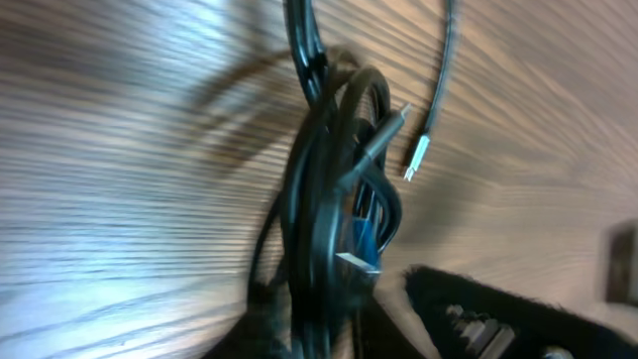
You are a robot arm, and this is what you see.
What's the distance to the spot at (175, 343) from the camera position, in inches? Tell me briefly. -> Approximately 6.5in.
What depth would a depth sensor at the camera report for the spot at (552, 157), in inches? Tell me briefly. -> Maybe 12.1in.
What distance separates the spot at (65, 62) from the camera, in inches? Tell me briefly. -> 4.1in from the camera.
